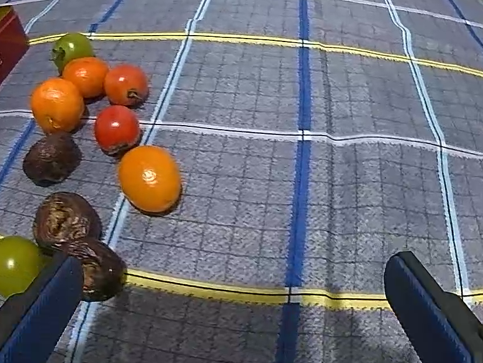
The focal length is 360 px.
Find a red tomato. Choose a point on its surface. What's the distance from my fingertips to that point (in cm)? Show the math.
Where the fingertips would meet: at (236, 248), depth ≈ 12.9 cm
Red tomato: at (118, 131), depth ≈ 21.8 cm
Forward = object depth − fingertip depth = 21.8 − 12.9 = 8.9 cm
Right of the fingertips ≈ -7.4 cm
Down from the fingertips ≈ -4.8 cm
Total distance = √(forward² + right² + down²) = √(8.9² + (-7.4)² + (-4.8)²) = 12.5 cm
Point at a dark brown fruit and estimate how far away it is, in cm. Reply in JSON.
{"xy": [105, 271], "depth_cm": 16.1}
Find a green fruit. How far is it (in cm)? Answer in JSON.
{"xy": [14, 263], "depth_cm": 15.1}
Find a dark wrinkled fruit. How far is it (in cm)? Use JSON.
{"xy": [53, 158], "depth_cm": 20.2}
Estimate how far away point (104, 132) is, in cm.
21.8
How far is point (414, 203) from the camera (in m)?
0.202
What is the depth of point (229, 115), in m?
0.253
